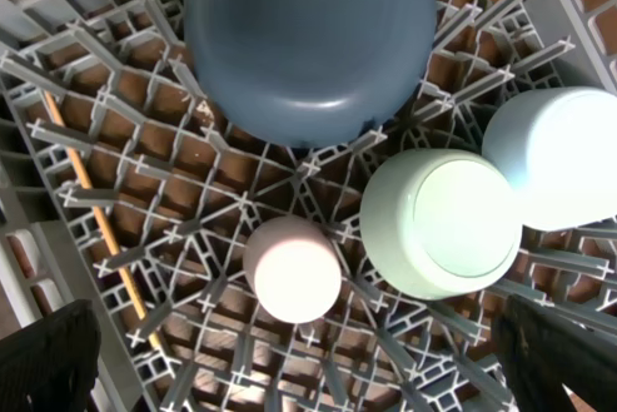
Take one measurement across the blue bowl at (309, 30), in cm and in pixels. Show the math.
True size ≈ 17.2 cm
Edges: (192, 54), (428, 54)
Size in the image = 428 - 192 = 236 px
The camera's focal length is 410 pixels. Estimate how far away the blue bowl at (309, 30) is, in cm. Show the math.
Distance = focal length × true size / size in the image = 410 × 17.2 / 236 = 29.9 cm
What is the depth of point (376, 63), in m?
0.283
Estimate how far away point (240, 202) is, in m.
0.355
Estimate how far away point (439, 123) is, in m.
0.369
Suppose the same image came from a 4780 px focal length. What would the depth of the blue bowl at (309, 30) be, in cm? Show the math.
Distance = focal length × true size / size in the image = 4780 × 17.2 / 236 = 348.4 cm
